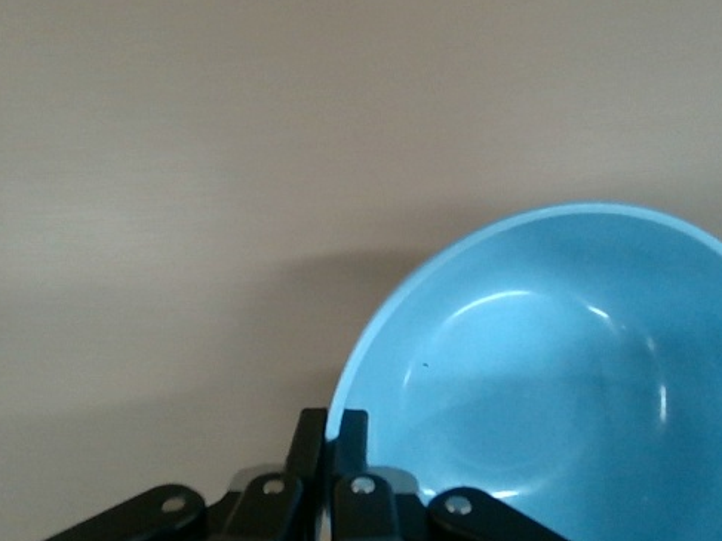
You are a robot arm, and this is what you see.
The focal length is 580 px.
> How far is the spot at [399, 276] from me, looking through this camera in cm? Number only.
24
> Length of the straight line joining the spot at [399, 276] and the spot at [203, 148] in cm? Number only.
9
> In this photo, does the spot at [396, 483] lie less than 7.2 cm from the point the shot was taken from? Answer yes or no.
No.
> The spot at [159, 57] — depth in cm? Number only.
23
> quick q: the spot at [501, 27] under 50 cm from the cam? Answer yes or no.
Yes.
